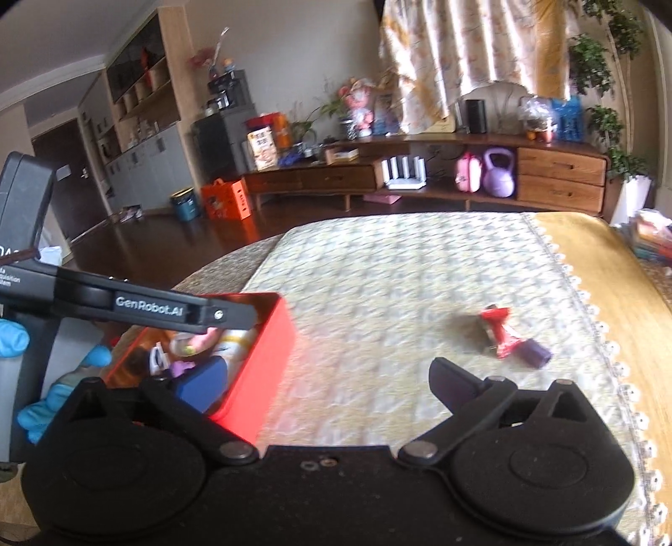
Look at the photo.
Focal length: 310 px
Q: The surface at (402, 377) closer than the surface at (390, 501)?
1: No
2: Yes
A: 1
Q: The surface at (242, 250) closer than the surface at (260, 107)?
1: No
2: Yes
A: 2
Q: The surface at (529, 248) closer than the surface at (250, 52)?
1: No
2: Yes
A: 2
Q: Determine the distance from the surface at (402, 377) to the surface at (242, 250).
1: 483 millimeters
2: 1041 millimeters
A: 1
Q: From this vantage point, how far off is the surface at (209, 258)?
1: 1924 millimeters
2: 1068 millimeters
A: 1
